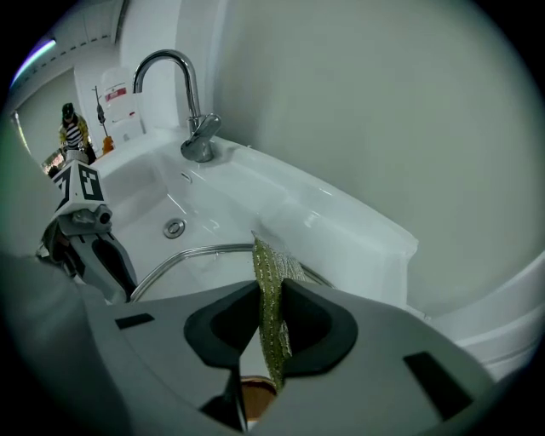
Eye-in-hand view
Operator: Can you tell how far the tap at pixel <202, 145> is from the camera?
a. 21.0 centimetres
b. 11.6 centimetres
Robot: a
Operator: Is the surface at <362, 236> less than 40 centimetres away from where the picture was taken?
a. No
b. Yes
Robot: b
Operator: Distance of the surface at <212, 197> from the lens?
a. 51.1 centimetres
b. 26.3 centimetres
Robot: b
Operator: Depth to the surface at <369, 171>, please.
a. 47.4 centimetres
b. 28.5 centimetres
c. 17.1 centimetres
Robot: b
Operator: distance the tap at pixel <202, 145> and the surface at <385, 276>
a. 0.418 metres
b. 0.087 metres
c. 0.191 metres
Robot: a
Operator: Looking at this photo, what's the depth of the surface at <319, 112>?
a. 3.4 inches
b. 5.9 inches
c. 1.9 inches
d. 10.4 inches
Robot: d
